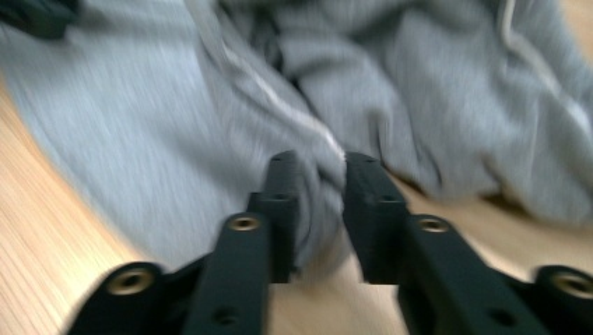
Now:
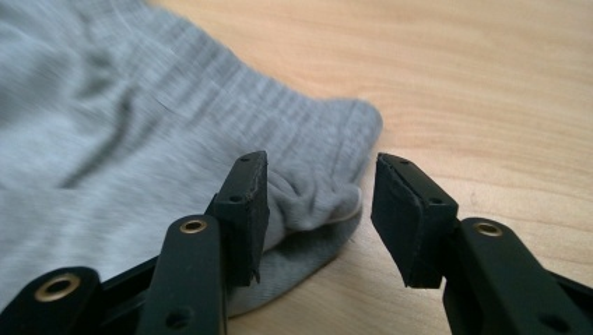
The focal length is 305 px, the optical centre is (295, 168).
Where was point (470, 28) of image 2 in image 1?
out of view
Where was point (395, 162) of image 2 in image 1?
on the gripper
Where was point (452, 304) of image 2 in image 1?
on the gripper
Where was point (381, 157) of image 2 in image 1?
on the gripper
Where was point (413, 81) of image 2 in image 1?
out of view
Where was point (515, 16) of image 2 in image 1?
out of view
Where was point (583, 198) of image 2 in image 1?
out of view
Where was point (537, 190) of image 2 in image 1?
out of view
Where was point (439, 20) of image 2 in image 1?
out of view
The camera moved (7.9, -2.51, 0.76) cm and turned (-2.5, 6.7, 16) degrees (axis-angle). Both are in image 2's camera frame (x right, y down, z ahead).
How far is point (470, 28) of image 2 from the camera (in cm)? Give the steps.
Same point in image 1: out of view, so can't triangulate
Depth by eye ≈ 19.6 cm
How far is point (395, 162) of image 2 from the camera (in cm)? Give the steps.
Same point in image 1: it moves with the camera, so can't triangulate
Depth by eye ≈ 9.6 cm
